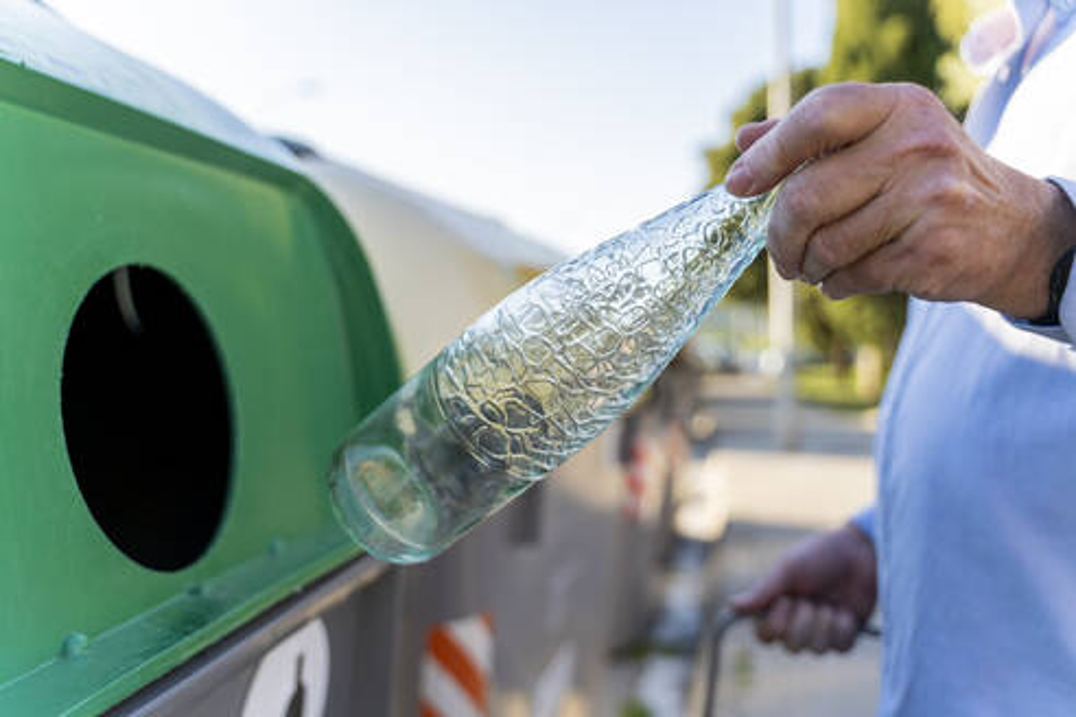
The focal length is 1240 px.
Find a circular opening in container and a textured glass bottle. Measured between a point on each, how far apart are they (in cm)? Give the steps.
Circular opening in container: at (147, 418), depth ≈ 72.9 cm
Textured glass bottle: at (536, 377), depth ≈ 55.1 cm
Gap across the image ≈ 23.0 cm
Depth gap = 72.9 − 55.1 = 17.8 cm
Distance = √(gap across the image² + depth gap²) = √(23.0² + 17.8²) = 29.1 cm
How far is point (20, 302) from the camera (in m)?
0.504
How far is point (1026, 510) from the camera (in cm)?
58.1
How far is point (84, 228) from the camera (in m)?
0.542
